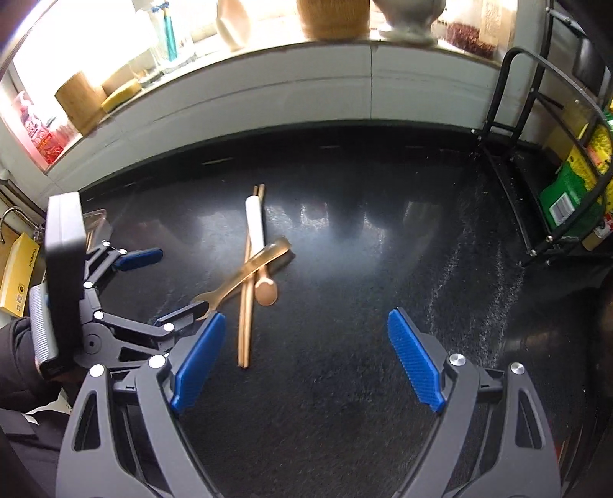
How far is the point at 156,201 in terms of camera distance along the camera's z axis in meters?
0.36

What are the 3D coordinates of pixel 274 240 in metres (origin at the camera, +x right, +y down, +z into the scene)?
(-0.039, -0.013, 0.272)

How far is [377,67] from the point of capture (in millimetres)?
231

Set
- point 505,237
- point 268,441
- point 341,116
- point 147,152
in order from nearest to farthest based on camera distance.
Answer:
point 268,441, point 505,237, point 341,116, point 147,152

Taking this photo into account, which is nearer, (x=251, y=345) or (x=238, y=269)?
(x=251, y=345)

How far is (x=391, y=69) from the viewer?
23.1 centimetres

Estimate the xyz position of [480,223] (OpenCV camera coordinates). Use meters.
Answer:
(0.233, -0.038, 0.254)

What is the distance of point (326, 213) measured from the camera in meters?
0.29

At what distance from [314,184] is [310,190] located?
0.042ft

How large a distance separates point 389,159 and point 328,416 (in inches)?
13.55

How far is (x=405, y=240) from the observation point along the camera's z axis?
0.26 metres

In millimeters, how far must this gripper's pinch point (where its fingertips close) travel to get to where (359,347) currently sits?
116

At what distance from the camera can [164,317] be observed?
0.16 meters

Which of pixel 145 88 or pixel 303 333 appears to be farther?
pixel 145 88

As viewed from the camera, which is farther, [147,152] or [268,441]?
[147,152]

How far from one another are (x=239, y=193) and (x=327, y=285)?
19.0cm

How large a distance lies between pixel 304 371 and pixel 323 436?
7.4cm

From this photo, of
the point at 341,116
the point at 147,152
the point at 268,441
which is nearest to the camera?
the point at 268,441

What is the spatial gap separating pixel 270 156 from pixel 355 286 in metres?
0.25

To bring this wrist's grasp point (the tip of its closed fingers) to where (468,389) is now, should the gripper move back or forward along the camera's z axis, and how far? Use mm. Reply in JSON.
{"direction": "back", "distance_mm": 76}

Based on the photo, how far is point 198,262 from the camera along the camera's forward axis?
286mm

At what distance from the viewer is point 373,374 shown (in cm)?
20.1

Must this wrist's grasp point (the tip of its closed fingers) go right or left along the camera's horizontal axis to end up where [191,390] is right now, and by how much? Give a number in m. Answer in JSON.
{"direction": "left", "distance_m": 0.044}

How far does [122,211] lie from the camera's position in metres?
0.37

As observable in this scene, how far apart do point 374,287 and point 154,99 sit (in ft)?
1.40

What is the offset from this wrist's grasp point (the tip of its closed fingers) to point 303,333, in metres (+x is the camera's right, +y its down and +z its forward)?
(-0.006, 0.047, 0.101)

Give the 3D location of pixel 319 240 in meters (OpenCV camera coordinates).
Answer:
(0.014, -0.013, 0.275)
